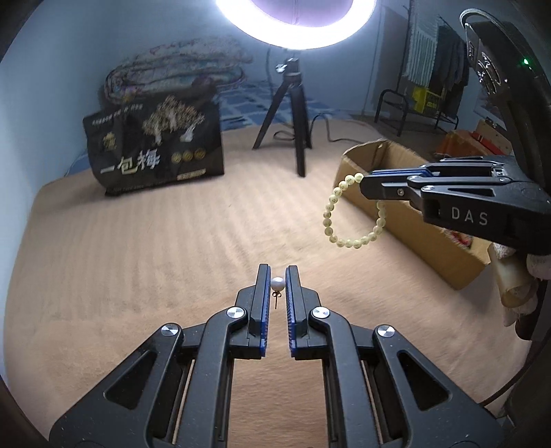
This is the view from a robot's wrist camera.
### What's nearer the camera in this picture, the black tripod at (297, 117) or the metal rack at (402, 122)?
the black tripod

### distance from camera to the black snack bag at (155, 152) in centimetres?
28.0 centimeters

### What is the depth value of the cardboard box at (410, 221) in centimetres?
22.1 centimeters

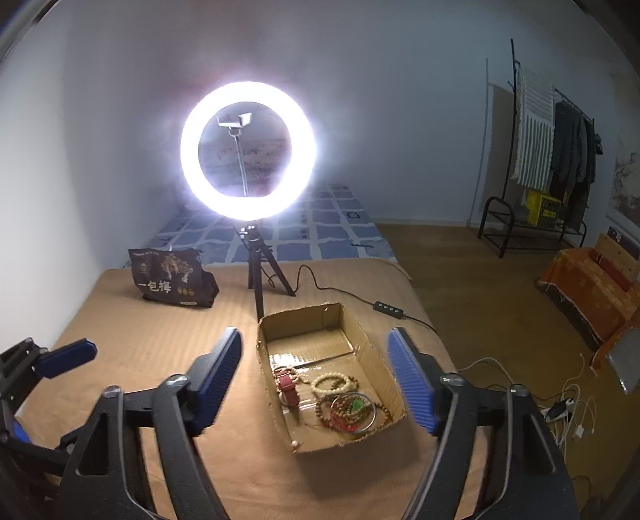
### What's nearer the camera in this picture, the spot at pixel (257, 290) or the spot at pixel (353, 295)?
the spot at pixel (257, 290)

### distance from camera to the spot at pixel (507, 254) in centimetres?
142.8 centimeters

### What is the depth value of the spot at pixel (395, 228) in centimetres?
178.0 centimeters

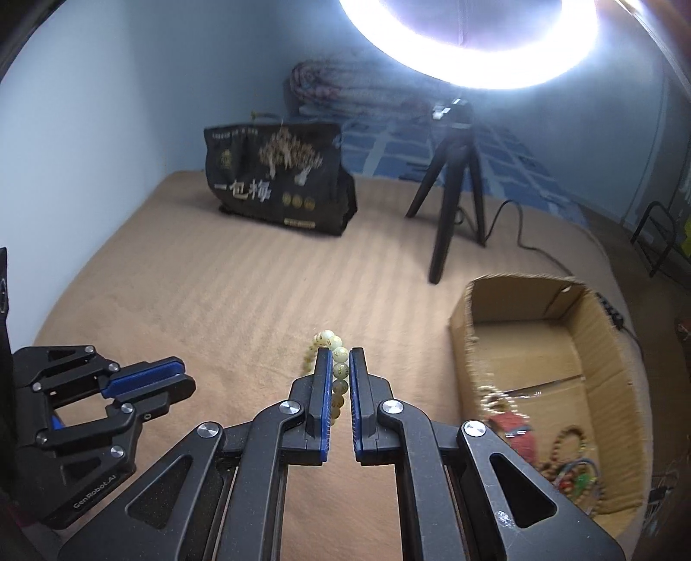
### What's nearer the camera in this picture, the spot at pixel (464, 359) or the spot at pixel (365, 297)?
the spot at pixel (464, 359)

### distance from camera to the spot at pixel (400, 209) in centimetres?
38.9 centimeters

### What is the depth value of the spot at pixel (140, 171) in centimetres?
42.8 centimeters

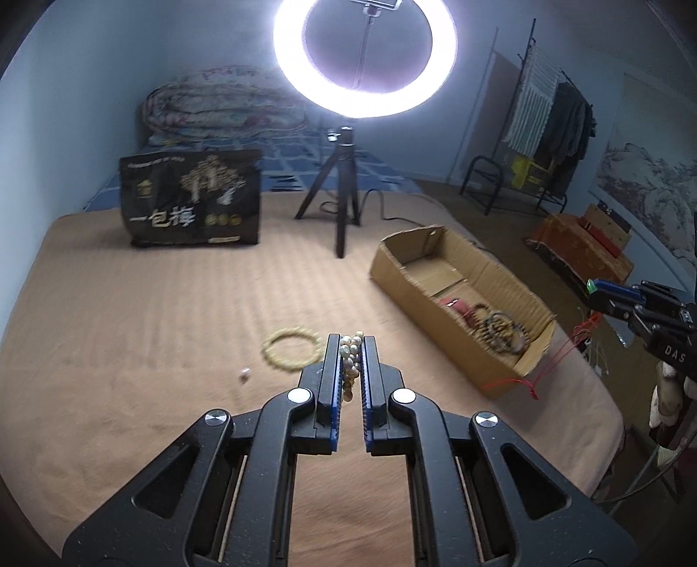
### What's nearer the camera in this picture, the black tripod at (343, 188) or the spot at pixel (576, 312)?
the black tripod at (343, 188)

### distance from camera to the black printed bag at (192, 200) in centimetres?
33.5 centimeters

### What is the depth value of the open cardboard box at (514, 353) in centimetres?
32.0 centimeters

